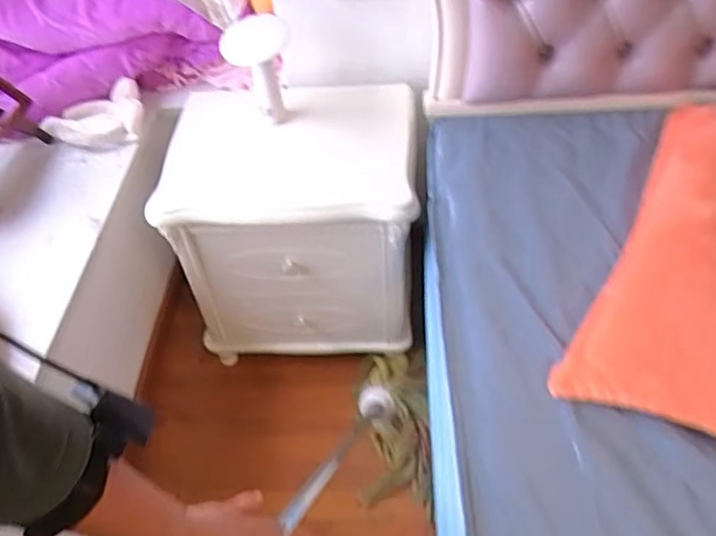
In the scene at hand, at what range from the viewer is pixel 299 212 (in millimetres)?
1124

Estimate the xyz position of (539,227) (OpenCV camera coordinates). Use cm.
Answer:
(29.9, -6.7, 103.1)

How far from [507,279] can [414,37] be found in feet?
1.824

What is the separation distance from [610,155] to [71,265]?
99.1 cm

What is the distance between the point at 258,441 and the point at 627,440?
0.811 metres

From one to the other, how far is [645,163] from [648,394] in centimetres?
45.1

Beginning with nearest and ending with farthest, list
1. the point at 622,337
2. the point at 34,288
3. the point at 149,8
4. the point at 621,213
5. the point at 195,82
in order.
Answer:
1. the point at 622,337
2. the point at 621,213
3. the point at 34,288
4. the point at 149,8
5. the point at 195,82

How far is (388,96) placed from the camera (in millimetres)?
1273

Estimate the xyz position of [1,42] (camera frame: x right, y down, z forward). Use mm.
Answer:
(-758, -480, 1330)

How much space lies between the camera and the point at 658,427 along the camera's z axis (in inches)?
31.01

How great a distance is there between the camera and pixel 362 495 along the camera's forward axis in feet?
4.167

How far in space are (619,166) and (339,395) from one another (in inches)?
28.78

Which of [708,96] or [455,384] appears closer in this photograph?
[455,384]

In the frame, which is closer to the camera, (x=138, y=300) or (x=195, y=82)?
(x=138, y=300)

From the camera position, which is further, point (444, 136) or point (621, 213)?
point (444, 136)

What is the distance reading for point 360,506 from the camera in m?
1.254

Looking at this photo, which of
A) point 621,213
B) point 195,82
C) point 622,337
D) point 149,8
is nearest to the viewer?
point 622,337

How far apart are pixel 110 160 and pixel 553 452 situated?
1012 millimetres

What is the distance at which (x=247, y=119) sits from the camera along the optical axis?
4.291 ft

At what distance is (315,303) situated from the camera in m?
1.308

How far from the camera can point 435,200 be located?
1.097m

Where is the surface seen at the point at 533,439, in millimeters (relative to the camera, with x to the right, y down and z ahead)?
(237, 232, 848)

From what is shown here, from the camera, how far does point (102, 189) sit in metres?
1.251
